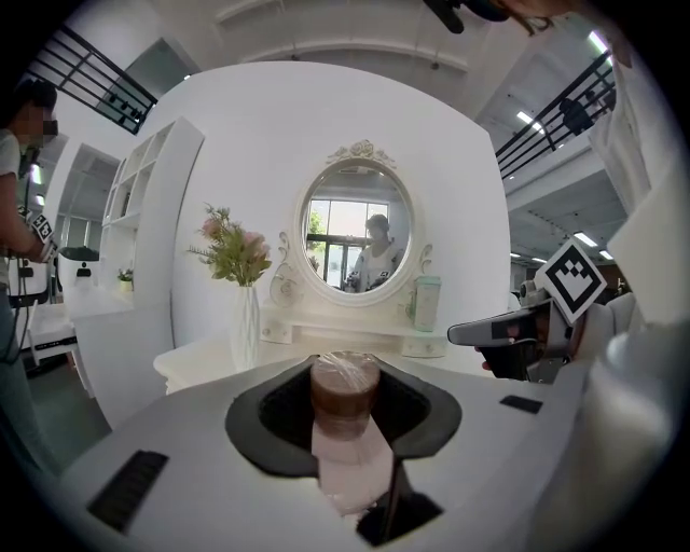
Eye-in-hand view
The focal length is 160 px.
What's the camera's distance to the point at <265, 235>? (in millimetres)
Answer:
About 639 millimetres
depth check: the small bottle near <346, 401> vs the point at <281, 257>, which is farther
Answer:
The point at <281, 257>
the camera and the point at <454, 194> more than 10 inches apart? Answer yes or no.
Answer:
Yes
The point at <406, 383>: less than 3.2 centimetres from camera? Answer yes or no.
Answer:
No
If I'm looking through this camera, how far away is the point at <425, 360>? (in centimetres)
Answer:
About 46.8 centimetres
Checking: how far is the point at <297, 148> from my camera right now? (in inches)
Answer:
About 25.2 inches
